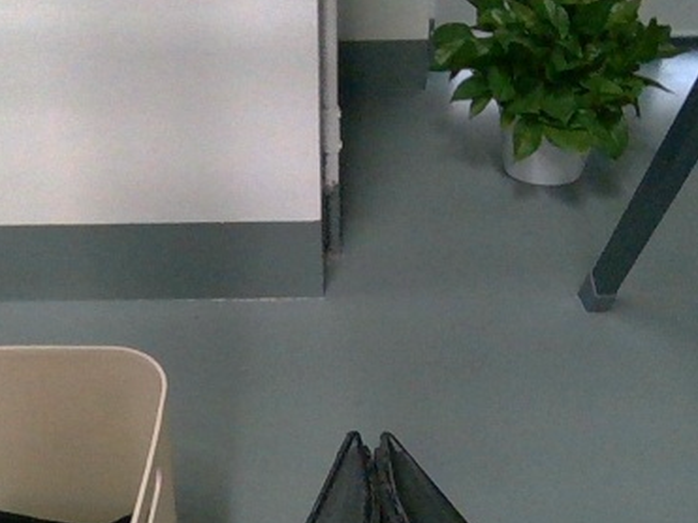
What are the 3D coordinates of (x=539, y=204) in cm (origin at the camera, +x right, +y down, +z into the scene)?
(32.6, -9.9, 133.0)

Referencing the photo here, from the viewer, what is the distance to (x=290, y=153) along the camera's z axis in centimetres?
92.8

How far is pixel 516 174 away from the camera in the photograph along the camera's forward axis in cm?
138.6

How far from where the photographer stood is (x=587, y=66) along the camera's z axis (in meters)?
1.289

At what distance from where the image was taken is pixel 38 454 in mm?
609

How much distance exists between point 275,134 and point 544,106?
0.558 m

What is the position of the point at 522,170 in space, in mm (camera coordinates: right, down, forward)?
(306, -162, 1368)

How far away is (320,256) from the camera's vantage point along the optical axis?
1.020 meters

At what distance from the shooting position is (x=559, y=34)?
128.0 centimetres

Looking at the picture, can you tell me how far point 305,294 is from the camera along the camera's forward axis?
3.452 ft

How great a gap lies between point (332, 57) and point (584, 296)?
474 millimetres

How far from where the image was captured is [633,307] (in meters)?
1.051

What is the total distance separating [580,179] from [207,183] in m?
0.772

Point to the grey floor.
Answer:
[591,426]
